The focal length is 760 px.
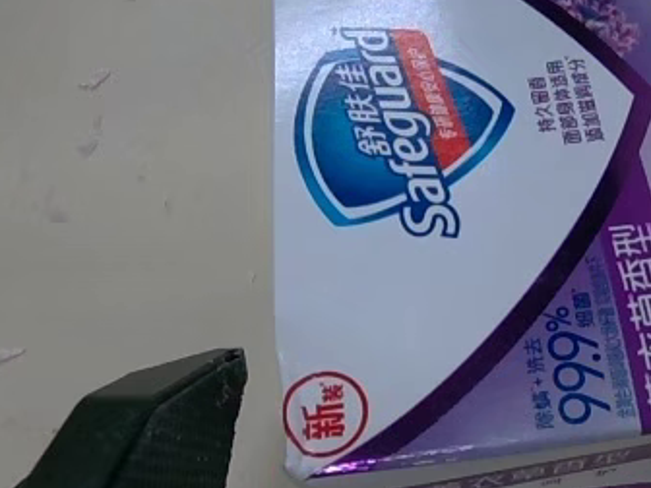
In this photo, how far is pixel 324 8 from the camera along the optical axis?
125 mm

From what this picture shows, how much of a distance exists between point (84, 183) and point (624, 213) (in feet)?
0.37

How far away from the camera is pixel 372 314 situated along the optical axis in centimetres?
9.4

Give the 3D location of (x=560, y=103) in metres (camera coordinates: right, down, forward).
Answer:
(0.033, -0.020, 0.105)

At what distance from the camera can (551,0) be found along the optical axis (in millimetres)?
117

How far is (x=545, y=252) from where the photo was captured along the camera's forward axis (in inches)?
3.64

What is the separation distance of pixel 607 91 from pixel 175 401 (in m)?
0.07

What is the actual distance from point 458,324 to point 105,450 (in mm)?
42

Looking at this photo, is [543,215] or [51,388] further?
[51,388]

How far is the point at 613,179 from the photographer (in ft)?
0.32

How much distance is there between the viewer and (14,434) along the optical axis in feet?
0.44

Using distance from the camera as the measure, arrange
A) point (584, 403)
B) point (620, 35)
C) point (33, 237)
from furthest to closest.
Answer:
point (33, 237)
point (620, 35)
point (584, 403)

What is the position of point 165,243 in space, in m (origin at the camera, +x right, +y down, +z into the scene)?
(-0.030, 0.000, 0.152)

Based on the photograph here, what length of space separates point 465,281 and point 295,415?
26 millimetres

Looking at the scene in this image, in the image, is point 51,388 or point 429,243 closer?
point 429,243

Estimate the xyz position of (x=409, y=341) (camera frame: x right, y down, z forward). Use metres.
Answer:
(0.010, 0.012, 0.090)

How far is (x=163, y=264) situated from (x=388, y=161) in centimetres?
6.0

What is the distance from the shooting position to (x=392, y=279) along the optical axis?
3.77 inches

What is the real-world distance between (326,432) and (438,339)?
0.02 m

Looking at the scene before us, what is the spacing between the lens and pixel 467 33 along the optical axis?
0.383ft

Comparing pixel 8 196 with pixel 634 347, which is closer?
pixel 634 347

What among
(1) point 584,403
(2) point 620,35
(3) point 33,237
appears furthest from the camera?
(3) point 33,237

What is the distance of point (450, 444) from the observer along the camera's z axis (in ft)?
0.27
